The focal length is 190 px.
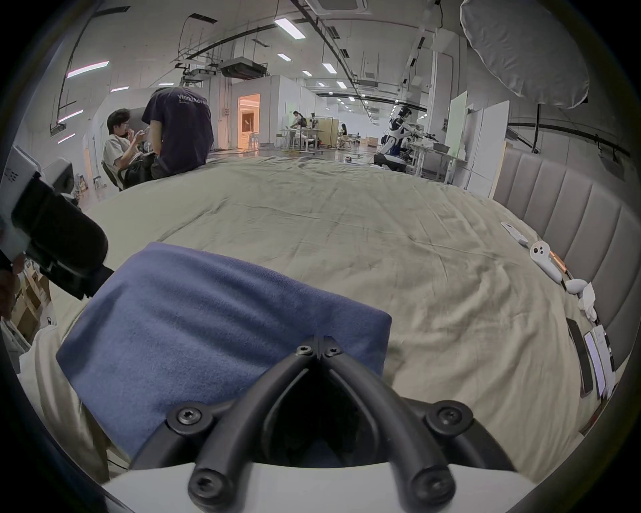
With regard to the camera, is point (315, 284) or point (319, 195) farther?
point (319, 195)

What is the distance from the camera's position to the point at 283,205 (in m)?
0.34

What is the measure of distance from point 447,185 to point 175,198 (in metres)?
1.14

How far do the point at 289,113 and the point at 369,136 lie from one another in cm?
308.1

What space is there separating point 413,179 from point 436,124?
532.9 cm

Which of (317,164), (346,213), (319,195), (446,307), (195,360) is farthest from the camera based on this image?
(317,164)

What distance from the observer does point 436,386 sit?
10.7 cm

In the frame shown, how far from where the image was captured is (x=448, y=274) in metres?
0.22

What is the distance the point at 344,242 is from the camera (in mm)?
256

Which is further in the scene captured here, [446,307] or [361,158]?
[361,158]

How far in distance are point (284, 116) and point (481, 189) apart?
658.1 cm

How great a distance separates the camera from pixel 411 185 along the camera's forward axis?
0.63m

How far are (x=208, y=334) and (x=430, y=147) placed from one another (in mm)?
4351

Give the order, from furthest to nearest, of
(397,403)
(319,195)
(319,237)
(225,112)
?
(225,112), (319,195), (319,237), (397,403)

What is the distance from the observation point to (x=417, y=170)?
3.73 metres

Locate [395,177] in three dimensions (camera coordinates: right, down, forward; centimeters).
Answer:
(30.5, -32.4, 69.8)

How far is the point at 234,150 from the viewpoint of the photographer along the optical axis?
5649 mm

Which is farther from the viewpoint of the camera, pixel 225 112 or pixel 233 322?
pixel 225 112

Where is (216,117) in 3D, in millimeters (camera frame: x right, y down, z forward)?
(-3815, -5128, 5022)

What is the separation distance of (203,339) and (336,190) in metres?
0.43

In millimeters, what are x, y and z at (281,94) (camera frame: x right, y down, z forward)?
(-1371, -5690, 4952)

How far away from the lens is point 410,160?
4534 mm

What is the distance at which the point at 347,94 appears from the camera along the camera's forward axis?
5.17 metres
